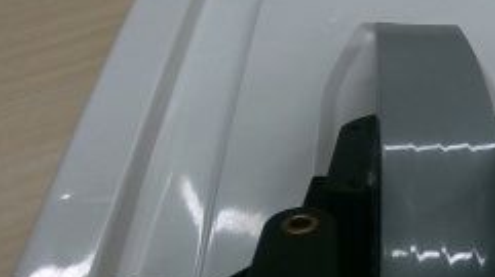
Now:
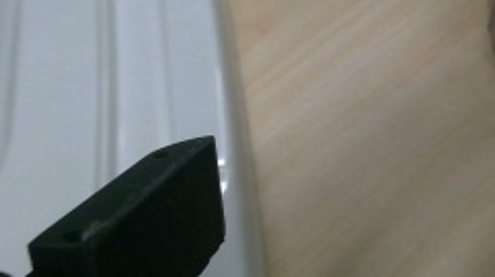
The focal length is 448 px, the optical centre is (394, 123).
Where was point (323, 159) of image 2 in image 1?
out of view
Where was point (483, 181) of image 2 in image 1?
out of view
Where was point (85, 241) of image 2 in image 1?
on the gripper
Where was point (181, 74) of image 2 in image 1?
out of view
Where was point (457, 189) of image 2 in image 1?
out of view
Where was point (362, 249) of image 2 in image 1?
out of view
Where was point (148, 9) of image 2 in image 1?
out of view
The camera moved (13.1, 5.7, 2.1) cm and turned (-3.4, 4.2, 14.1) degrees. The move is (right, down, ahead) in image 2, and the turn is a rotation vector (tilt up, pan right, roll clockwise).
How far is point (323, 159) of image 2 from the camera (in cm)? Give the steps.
Match in image 1: out of view, so can't triangulate
Estimated depth ≈ 14.7 cm
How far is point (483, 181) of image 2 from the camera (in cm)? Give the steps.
Match in image 1: out of view, so can't triangulate
Estimated depth ≈ 14.8 cm
